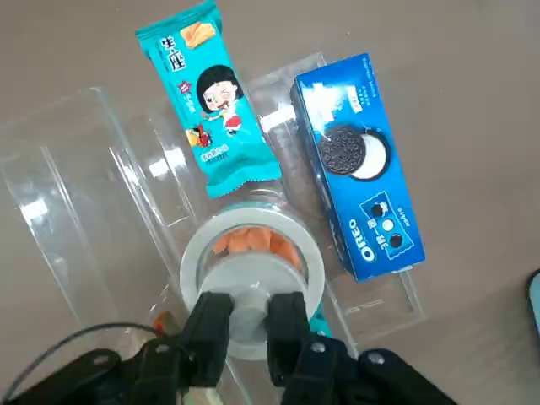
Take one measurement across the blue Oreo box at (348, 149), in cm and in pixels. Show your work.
Actual size ~ 17.4 cm
Opposite edges: (324, 66), (386, 273)
Size in pixels = sqrt((386 - 324)**2 + (273 - 66)**2) = 216 px
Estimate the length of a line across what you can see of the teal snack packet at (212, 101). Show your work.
Actual size ~ 4.5 cm
Opposite edges: (178, 116), (241, 89)
Size in pixels = sqrt((241 - 178)**2 + (116 - 89)**2) = 69 px
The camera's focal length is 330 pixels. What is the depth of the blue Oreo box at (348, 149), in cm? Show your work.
Depth = focal length * actual size / size in pixels = 330 * 17.4 / 216 = 26.6 cm
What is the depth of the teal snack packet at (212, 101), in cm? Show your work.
Depth = focal length * actual size / size in pixels = 330 * 4.5 / 69 = 21.5 cm
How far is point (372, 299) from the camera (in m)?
0.36
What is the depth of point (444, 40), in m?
0.34
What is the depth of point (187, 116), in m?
0.21
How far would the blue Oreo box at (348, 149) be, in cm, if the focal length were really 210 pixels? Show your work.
Depth = focal length * actual size / size in pixels = 210 * 17.4 / 216 = 16.9 cm
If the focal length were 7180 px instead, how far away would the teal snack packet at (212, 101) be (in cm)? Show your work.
Depth = focal length * actual size / size in pixels = 7180 * 4.5 / 69 = 468.3 cm
